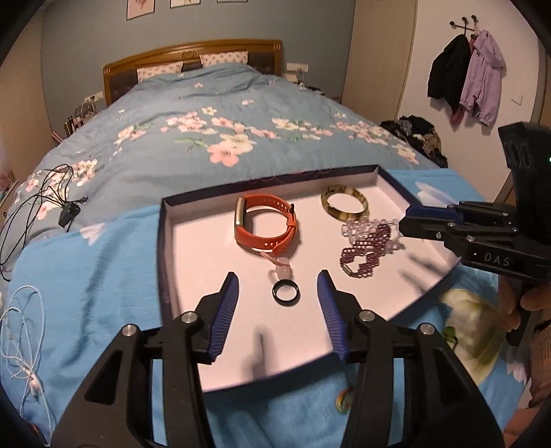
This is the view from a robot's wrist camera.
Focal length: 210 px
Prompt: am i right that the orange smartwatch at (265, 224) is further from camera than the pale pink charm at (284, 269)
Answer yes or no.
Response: Yes

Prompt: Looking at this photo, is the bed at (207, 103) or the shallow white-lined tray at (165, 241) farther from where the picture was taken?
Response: The bed

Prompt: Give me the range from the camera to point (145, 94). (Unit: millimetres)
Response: 1087 millimetres

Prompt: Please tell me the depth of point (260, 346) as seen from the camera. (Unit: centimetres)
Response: 13.7 centimetres

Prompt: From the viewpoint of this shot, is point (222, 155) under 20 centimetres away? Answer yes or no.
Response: No

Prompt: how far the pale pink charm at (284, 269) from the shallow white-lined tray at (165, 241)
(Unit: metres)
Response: 0.113 metres

